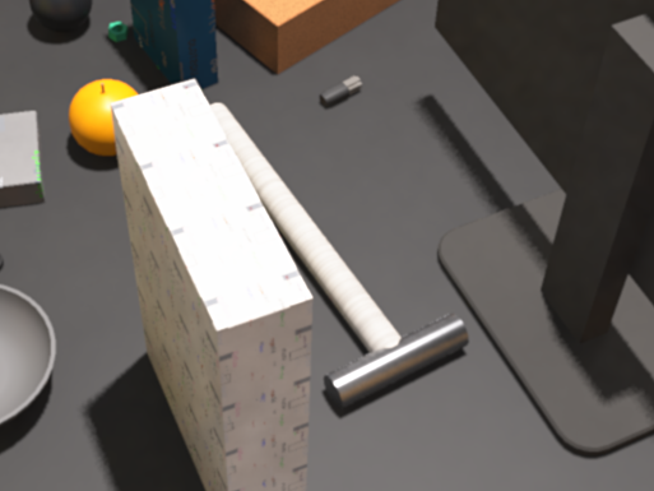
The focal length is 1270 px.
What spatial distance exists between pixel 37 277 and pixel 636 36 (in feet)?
1.615

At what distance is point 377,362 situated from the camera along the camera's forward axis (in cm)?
92.2

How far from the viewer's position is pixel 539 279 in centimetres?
99.3

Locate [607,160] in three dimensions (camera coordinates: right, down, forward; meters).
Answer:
(0.182, -0.055, 0.832)

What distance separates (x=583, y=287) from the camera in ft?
3.024

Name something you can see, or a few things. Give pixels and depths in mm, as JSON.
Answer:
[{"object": "plug", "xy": [341, 91], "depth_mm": 1111}, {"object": "box", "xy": [218, 310], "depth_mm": 656}]

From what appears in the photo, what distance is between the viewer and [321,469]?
2.941 ft

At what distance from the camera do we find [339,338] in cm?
96.6

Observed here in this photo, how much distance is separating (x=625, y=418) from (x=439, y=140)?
30.1cm

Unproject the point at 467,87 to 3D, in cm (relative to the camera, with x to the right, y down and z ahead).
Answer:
(12.4, -14.0, 113.7)

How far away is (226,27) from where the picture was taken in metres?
1.166

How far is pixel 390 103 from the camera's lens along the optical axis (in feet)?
3.679

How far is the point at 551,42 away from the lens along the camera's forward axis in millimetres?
900
